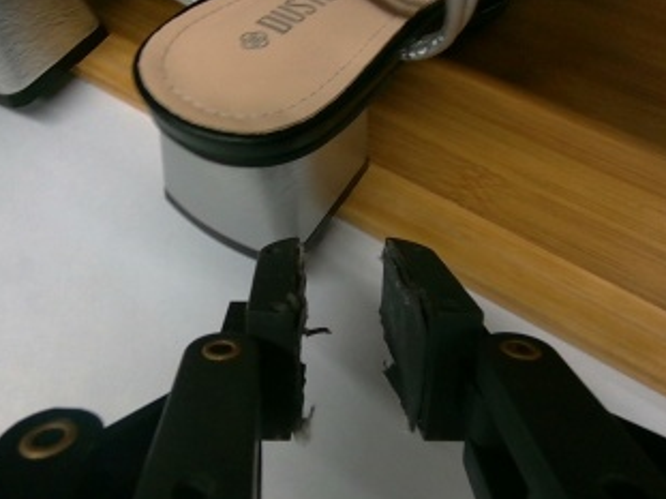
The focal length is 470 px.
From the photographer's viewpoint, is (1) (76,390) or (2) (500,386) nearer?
(2) (500,386)

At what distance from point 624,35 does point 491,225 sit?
11.4 centimetres

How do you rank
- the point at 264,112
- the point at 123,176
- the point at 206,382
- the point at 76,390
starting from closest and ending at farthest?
the point at 206,382, the point at 264,112, the point at 76,390, the point at 123,176

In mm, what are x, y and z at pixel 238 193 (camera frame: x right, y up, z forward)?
(-25, 15, 122)

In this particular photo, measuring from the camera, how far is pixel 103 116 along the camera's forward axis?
0.176 meters

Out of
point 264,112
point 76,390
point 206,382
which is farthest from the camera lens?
point 76,390

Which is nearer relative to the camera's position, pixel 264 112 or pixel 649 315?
pixel 264 112

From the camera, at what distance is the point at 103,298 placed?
14.6 cm

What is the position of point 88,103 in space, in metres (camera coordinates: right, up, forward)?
(-0.097, 0.058, 0.178)

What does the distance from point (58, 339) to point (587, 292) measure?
16.2 centimetres

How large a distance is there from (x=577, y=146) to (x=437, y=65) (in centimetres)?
6.0

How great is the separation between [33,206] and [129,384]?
0.250ft

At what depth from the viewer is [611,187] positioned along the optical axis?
16.4 centimetres

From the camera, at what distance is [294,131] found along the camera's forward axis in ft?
0.324

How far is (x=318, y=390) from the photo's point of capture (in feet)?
0.449

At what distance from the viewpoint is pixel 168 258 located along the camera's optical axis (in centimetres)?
15.2

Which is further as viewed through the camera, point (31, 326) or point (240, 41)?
point (31, 326)

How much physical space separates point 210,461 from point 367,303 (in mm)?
103

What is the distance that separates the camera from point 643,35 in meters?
0.196

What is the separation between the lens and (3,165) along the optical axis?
0.543ft

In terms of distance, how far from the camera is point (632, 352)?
0.449 ft

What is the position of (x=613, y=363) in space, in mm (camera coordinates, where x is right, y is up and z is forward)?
(81, -33, 141)

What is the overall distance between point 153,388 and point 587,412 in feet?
0.381
